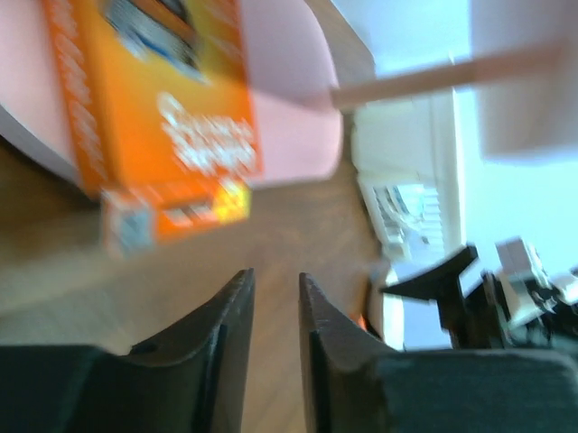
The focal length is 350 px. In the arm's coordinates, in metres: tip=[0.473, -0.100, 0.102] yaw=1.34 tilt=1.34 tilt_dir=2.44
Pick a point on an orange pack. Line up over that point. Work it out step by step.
Orange pack: pixel (153, 74)
Spot straight below the gripper: (134, 280)
Error right in the image ≈ -0.045 m, ignoring height (the point only appears right of the landing spot because of the viewpoint)
Error up in the image ≈ 0.079 m
Image right, in the arm's axes = (cos(yaw), sin(yaw)) = (cos(1.34), sin(1.34)) = (0.229, 0.973)
Image up, in the arm's axes = (-sin(yaw), cos(yaw)) = (-0.973, 0.229)
Move = error right * image right + error up * image up = -0.045 * (0.229, 0.973) + 0.079 * (-0.973, 0.229) = (-0.087, -0.026) m
New position = tip + move = (0.473, -0.100) + (-0.087, -0.026) = (0.386, -0.126) m
Length of the move = sqrt((-0.087)^2 + (-0.026)^2) = 0.091 m
Lined up before the move (within 0.02 m)? 0.091 >= 0.02, so no
